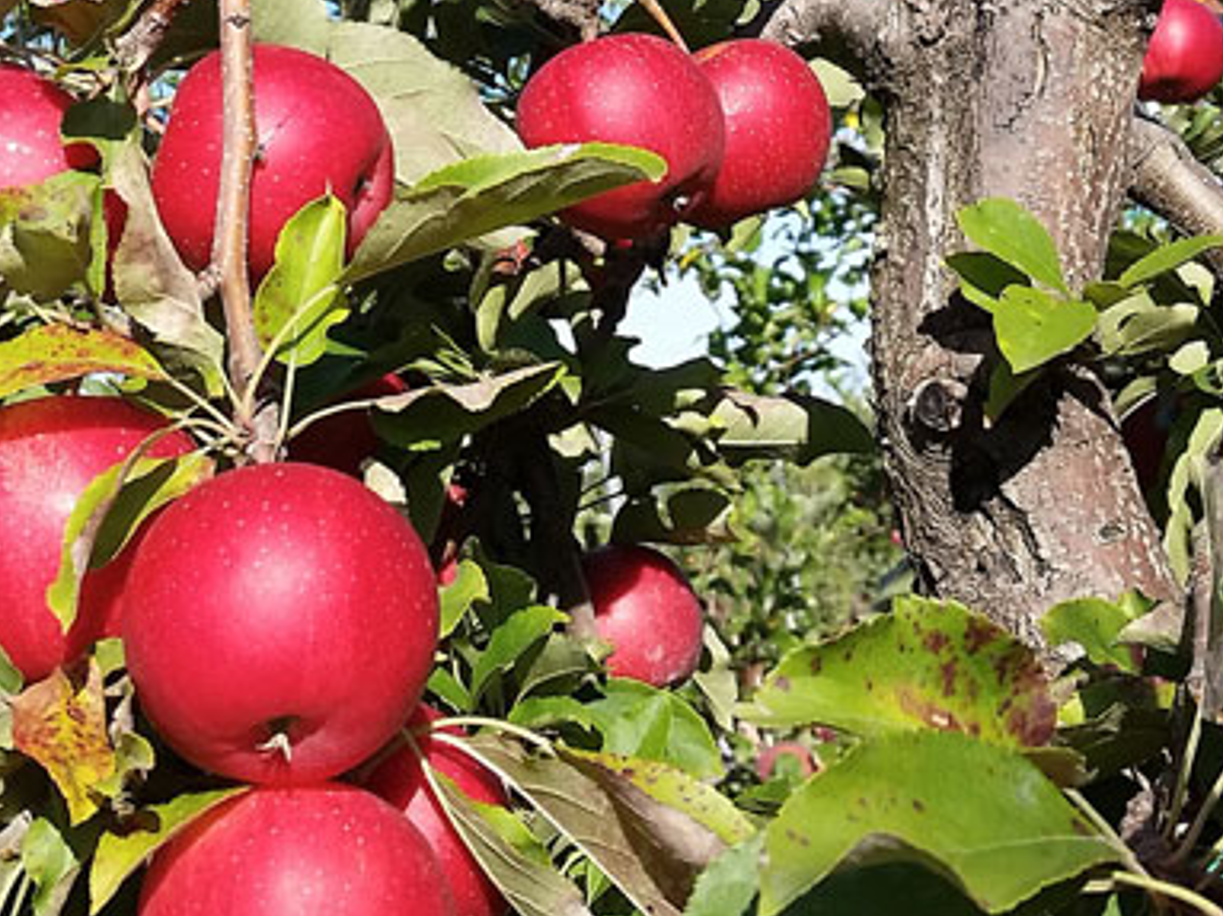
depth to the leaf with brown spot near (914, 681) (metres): 0.766
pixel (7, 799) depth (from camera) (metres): 0.843
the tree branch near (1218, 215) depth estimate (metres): 1.153
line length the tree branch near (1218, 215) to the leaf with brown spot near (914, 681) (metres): 0.453
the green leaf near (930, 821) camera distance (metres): 0.682
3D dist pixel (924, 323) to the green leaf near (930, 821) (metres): 0.424
